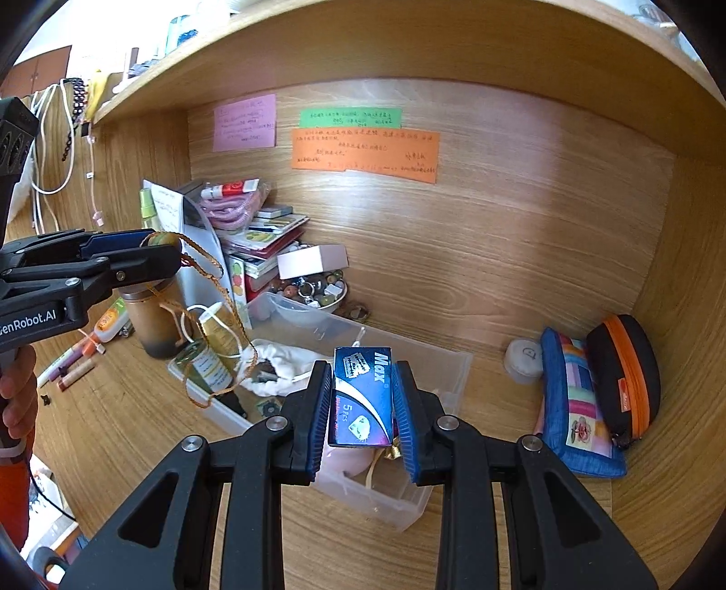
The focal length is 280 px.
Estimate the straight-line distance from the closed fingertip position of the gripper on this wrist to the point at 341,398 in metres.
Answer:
0.02

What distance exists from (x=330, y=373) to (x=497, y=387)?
0.28 meters

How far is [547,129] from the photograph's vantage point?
21.2cm

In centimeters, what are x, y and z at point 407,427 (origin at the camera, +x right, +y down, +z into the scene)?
(1.6, 4.0, 8.2)

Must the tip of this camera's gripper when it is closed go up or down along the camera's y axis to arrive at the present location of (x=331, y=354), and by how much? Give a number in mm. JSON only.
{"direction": "down", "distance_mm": 29}

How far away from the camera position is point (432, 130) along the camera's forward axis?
27.3cm

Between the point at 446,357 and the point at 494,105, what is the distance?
28.2 cm

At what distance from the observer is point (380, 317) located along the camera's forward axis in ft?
1.41

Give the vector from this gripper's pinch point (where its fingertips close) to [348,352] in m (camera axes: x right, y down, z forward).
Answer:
(-0.006, -0.013, 0.001)

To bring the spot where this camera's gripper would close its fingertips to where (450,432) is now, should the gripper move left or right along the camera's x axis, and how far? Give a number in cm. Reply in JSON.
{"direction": "right", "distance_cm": 2.6}

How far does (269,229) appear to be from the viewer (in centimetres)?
35.4

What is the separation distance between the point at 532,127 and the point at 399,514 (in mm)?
381

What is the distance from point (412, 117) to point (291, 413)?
1.070 ft

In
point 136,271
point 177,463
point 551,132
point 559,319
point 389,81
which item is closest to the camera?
point 177,463

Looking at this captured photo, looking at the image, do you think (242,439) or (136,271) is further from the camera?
(136,271)

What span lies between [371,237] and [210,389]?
277 millimetres

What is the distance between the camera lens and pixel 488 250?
319 mm

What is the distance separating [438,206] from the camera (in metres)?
0.32

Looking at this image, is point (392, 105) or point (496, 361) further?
point (496, 361)

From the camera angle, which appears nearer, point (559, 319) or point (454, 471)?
point (454, 471)

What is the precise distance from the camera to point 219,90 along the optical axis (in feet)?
0.87

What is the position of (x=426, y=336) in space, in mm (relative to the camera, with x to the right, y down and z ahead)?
(99, 49, 399)

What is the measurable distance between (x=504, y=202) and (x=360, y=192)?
184mm

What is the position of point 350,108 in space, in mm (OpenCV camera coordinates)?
(-10, -244, 293)

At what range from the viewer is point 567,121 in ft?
0.64

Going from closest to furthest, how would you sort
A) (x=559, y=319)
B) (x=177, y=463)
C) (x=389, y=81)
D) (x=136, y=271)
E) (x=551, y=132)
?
(x=177, y=463)
(x=136, y=271)
(x=551, y=132)
(x=389, y=81)
(x=559, y=319)

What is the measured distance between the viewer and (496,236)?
1.004 feet
